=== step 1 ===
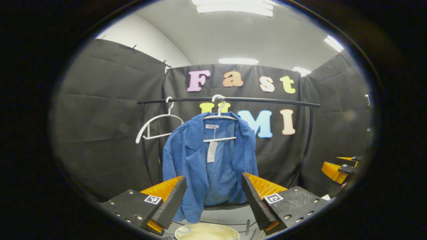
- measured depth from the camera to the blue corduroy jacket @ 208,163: 415 mm
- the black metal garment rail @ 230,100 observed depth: 424 mm
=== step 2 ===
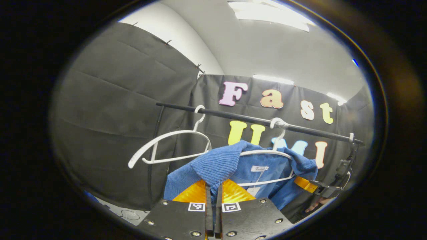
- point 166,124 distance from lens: 962 mm
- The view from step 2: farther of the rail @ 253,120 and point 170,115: point 170,115
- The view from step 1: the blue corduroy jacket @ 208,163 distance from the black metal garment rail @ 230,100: 311 mm
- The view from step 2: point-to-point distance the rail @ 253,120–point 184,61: 1365 mm
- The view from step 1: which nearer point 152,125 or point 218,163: point 218,163
